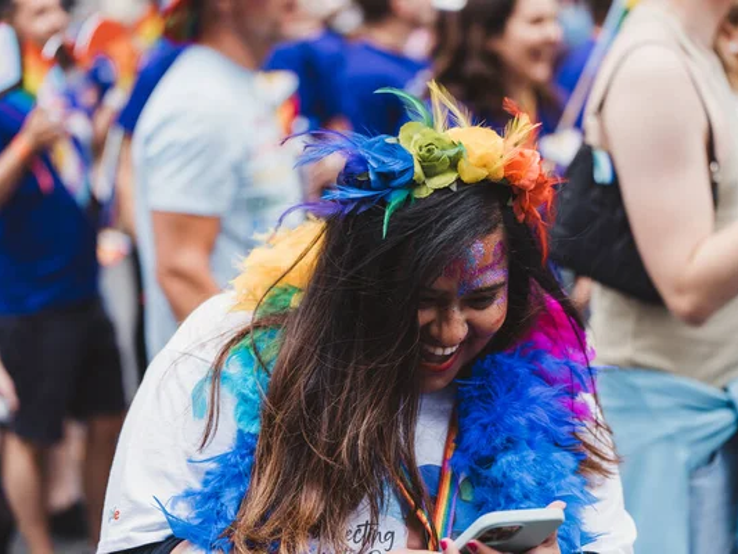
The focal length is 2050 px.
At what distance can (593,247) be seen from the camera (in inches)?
166

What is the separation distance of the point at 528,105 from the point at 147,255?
1720 mm

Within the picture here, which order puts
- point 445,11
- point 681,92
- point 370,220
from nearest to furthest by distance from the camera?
point 370,220, point 681,92, point 445,11

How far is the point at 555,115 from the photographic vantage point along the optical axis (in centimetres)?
739

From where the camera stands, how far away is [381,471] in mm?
3132

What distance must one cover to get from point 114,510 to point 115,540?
0.05 metres

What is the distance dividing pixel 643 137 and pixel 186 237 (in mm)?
1783

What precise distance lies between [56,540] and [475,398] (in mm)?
4731

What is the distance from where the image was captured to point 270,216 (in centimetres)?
561

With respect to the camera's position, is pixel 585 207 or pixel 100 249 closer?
pixel 585 207

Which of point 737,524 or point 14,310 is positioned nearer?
point 737,524

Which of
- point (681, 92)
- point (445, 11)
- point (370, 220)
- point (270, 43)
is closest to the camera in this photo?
point (370, 220)

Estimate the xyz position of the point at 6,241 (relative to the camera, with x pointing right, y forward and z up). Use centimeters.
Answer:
(-120, 675, 12)

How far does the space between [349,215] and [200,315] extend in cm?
48

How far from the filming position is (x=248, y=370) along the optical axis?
319cm

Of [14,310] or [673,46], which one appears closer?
[673,46]

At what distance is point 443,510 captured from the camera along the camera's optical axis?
3220mm

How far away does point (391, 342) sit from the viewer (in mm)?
3083

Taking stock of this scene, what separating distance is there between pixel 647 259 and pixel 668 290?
0.09 meters

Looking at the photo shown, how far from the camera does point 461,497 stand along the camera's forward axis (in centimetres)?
330

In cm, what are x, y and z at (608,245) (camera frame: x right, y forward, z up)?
(49, 419, 6)

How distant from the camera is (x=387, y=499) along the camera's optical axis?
316cm

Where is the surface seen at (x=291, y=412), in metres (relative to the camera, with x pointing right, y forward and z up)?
(-0.12, 3.10, -0.20)
